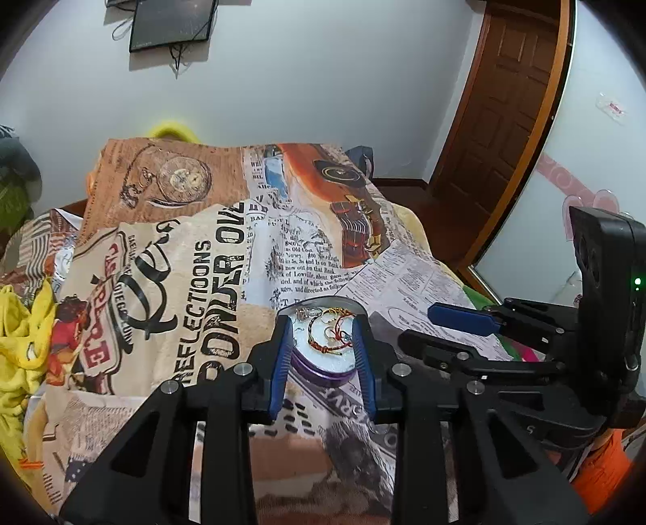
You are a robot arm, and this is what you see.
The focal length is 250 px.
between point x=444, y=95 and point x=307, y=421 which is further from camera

point x=444, y=95

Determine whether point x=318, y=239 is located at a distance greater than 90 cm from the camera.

nope

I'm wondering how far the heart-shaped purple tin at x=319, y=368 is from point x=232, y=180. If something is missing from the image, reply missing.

47.0 cm

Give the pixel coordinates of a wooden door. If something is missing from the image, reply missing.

x=504, y=113

